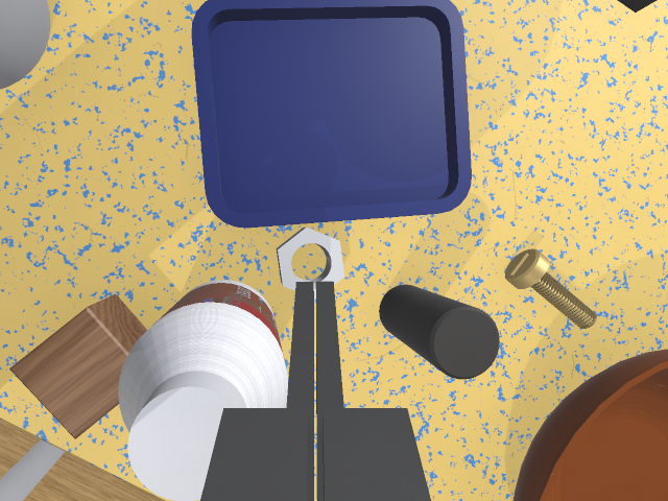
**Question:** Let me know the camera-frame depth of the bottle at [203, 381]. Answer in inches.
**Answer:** 4.6 inches

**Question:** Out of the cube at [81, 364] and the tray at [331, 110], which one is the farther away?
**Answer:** The tray

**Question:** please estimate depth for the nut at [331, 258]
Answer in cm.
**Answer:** 22.7 centimeters

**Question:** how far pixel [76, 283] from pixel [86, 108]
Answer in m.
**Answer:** 0.089 meters

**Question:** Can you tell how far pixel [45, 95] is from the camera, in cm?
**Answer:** 21.5 centimeters

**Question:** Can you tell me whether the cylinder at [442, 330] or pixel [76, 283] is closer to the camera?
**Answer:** The cylinder at [442, 330]

